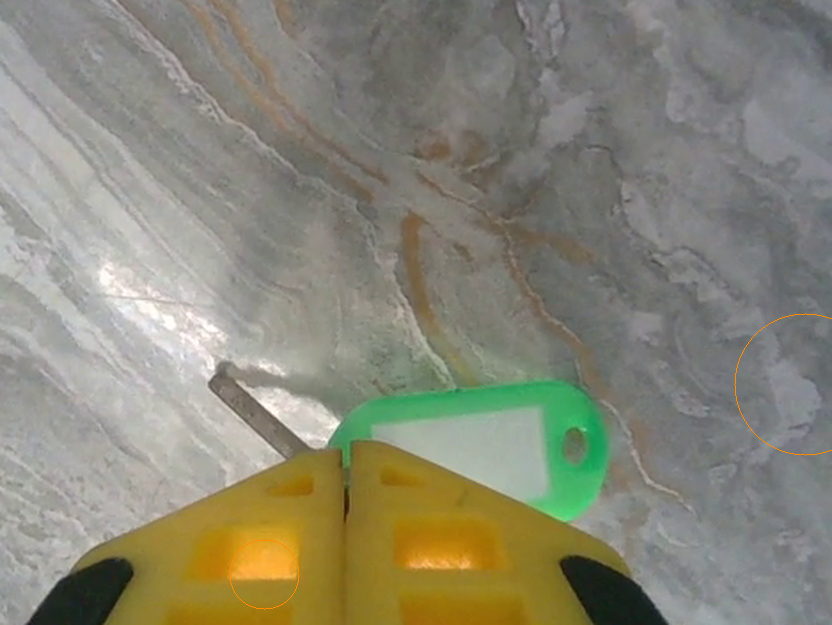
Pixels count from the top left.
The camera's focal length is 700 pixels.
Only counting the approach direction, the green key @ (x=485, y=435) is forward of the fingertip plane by 1.7 cm.
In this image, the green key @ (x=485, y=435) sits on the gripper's right.
